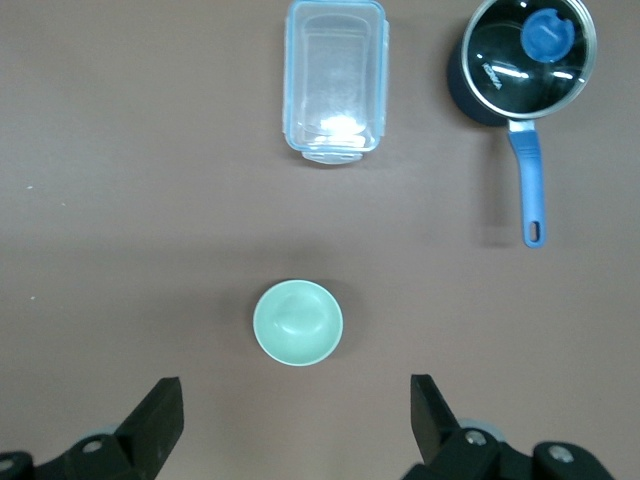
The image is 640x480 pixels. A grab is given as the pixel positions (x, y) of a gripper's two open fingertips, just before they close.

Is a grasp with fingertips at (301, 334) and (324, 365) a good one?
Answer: Yes

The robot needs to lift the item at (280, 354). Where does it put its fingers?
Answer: [[299, 334], [299, 368]]

